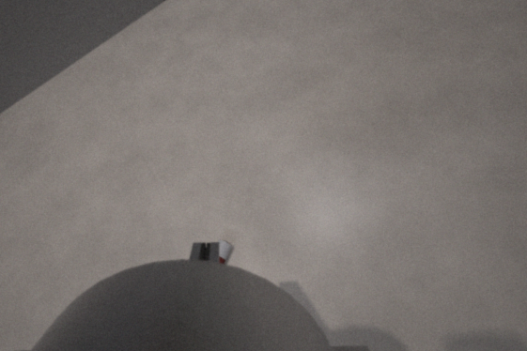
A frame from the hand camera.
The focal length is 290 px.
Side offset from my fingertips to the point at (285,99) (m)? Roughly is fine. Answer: Right: 0.08 m.
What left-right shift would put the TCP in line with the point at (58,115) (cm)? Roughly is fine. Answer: Left: 23 cm.
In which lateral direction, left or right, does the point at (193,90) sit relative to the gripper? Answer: Left.
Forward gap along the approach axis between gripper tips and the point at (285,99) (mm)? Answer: 222 mm.
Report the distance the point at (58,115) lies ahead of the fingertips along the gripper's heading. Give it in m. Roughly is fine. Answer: 0.30 m.
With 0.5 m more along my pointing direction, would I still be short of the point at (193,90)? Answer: No.
